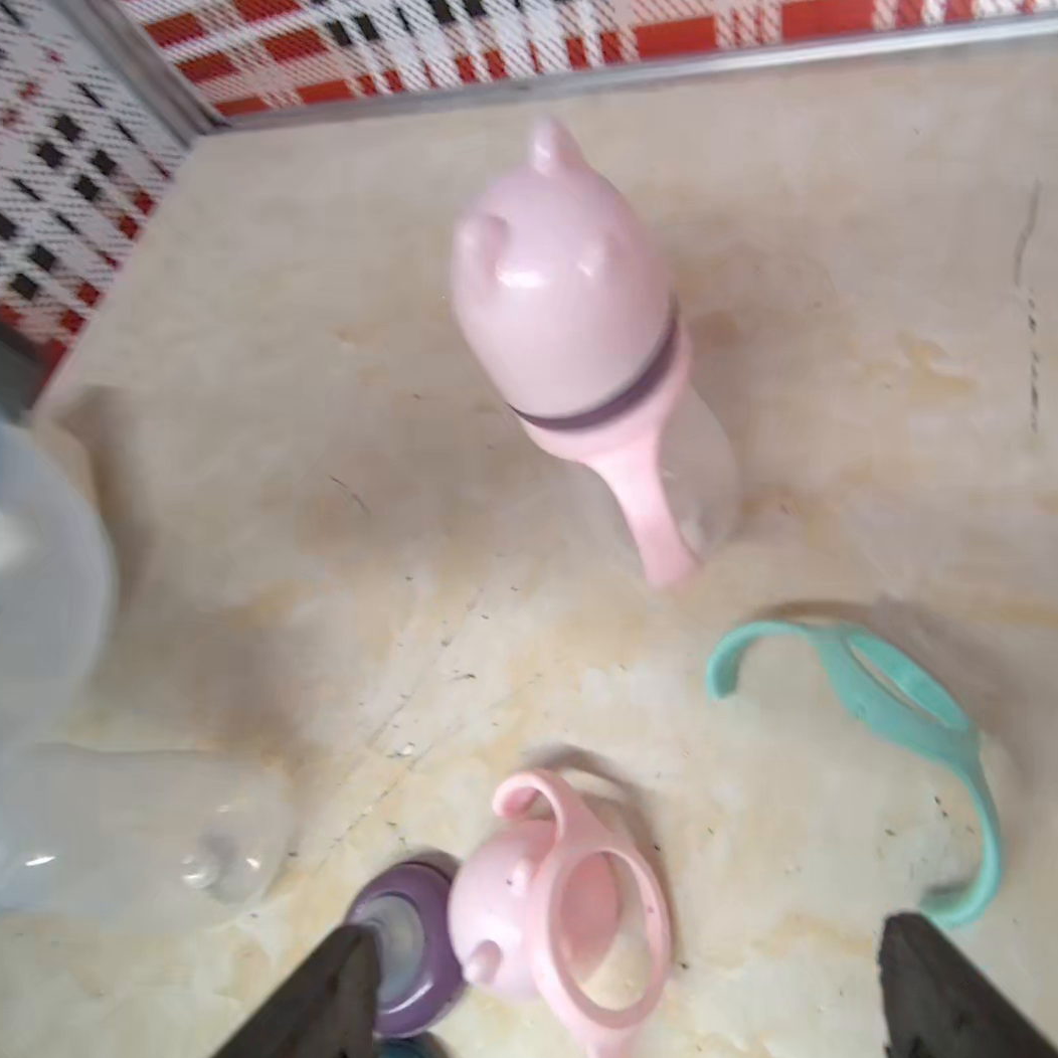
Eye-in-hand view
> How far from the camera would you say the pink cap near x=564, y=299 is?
196 mm
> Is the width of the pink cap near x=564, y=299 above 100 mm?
no
